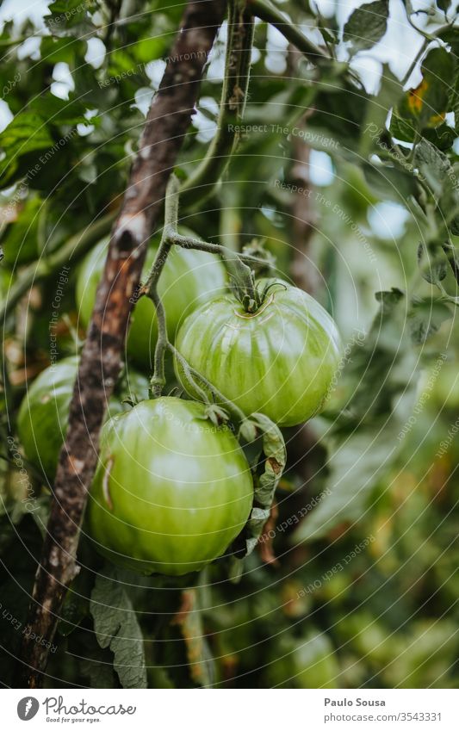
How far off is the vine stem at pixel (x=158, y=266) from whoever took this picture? 469 mm
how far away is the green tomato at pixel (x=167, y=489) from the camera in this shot 453 mm
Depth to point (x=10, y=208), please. 567 mm
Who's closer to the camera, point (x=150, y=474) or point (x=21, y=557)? Point (x=150, y=474)
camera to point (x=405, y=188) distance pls 511 mm
